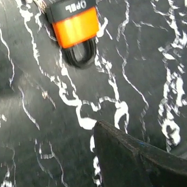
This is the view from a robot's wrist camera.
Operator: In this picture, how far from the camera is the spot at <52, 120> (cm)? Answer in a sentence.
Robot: Seen from the camera, the spot at <52, 120> lies at a depth of 25.6 cm.
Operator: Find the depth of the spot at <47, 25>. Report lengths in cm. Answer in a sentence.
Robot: Seen from the camera, the spot at <47, 25> lies at a depth of 22.8 cm.
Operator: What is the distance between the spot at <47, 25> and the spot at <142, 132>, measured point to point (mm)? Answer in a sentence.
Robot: A straight line from the spot at <47, 25> to the spot at <142, 132> would be 184 mm long.
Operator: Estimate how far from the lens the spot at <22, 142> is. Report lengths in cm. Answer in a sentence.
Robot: The z-distance from the camera to the spot at <22, 142> is 24.4 cm.
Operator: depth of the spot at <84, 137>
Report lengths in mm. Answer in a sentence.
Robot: The distance from the camera to the spot at <84, 137> is 283 mm.
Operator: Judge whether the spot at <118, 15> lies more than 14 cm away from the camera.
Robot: Yes.
